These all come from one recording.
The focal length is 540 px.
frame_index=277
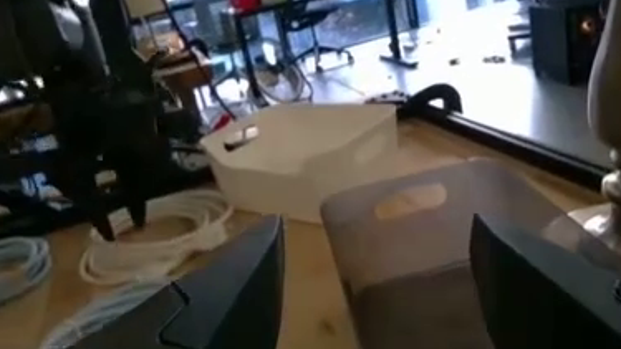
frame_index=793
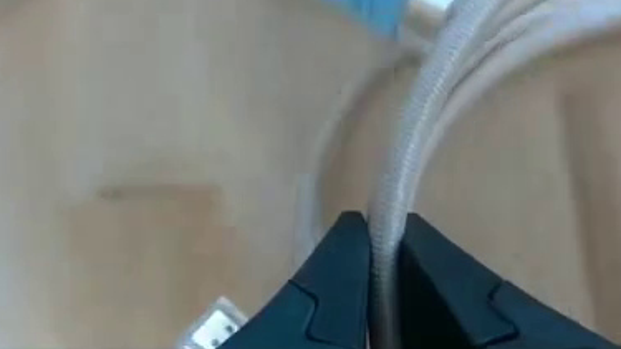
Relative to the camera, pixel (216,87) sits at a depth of 14.9 cm.
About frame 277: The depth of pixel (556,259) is 8.4 cm.
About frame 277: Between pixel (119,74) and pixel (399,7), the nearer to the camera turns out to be pixel (119,74).
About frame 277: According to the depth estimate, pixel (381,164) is 55.9 cm from the camera.
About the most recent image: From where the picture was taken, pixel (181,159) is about 14.9 cm away.
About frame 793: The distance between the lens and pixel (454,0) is 11.7 cm.
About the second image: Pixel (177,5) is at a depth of 15.3 cm.
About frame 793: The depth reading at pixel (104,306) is 14.8 cm.
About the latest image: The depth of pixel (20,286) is 15.2 cm.
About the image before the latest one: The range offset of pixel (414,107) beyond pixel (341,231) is 38.6 cm.
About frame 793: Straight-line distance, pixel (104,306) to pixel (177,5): 8.5 cm.
